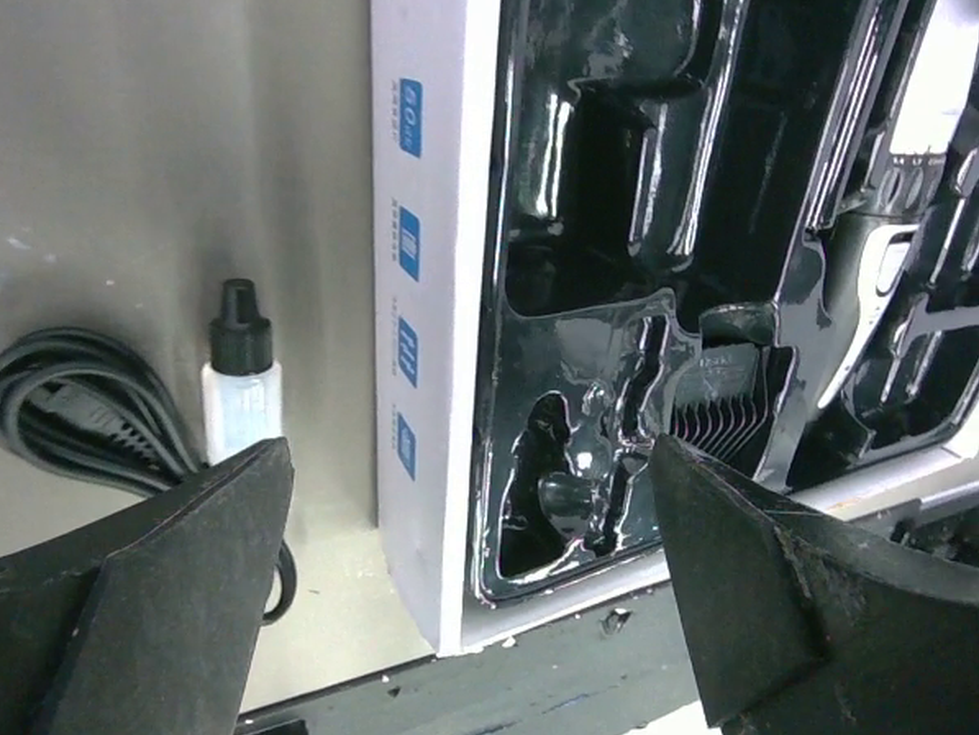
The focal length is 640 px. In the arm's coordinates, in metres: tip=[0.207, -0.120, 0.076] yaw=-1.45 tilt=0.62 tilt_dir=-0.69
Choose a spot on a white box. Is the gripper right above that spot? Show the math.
White box: at (435, 25)
Where the gripper would land: (446, 430)
Offset right in the image: about 0.004 m
Offset up in the image: about 0.089 m
Image right, in the arm's axes = (cos(yaw), sin(yaw)) = (cos(-1.45), sin(-1.45)) = (0.121, -0.993)
Image up, in the arm's axes = (-sin(yaw), cos(yaw)) = (0.993, 0.121)
Move = offset right * image right + offset up * image up = 0.004 * (0.121, -0.993) + 0.089 * (0.993, 0.121) = (0.089, 0.007) m
Goal = tip + move = (0.207, -0.120) + (0.089, 0.007) = (0.296, -0.113) m
Length of the move = sqrt(0.089^2 + 0.007^2) = 0.089 m
Lined up (within 0.02 m)? 0.089 >= 0.02, so no
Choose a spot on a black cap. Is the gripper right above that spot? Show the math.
Black cap: at (243, 346)
Where the gripper would land: (446, 430)
Offset right in the image: about -0.040 m
Offset up in the image: about 0.016 m
Image right, in the arm's axes = (cos(yaw), sin(yaw)) = (cos(-1.45), sin(-1.45)) = (0.121, -0.993)
Image up, in the arm's axes = (-sin(yaw), cos(yaw)) = (0.993, 0.121)
Move = offset right * image right + offset up * image up = -0.040 * (0.121, -0.993) + 0.016 * (0.993, 0.121) = (0.011, 0.042) m
Goal = tip + move = (0.207, -0.120) + (0.011, 0.042) = (0.218, -0.078) m
Length of the move = sqrt(0.011^2 + 0.042^2) = 0.043 m
Lined up (within 0.02 m)? 0.043 >= 0.02, so no
